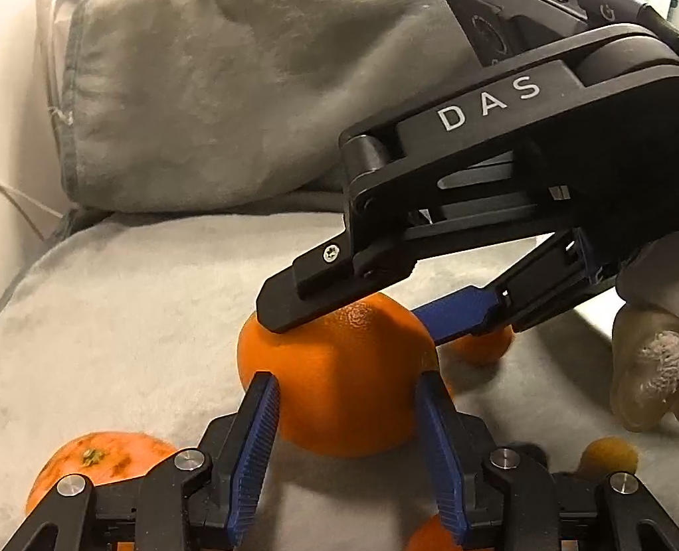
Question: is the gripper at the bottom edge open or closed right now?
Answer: open, fingers apart around the fruit

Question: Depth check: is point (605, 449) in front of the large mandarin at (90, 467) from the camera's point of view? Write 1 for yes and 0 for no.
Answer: 0

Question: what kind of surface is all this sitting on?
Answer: It's a soft, pale fabric surface, like a cushion or a covered seat.

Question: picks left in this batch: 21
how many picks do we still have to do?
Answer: There are 21 picks left in this batch.

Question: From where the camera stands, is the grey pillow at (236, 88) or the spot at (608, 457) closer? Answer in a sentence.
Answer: The spot at (608, 457) is closest.

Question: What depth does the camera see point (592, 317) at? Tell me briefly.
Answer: About 218 millimetres from the camera.

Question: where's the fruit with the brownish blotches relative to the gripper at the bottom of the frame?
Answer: It's at the lower left, partly behind the gripper's left finger.

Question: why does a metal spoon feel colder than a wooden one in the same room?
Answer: Metal conducts heat away from your hand faster than wood does.

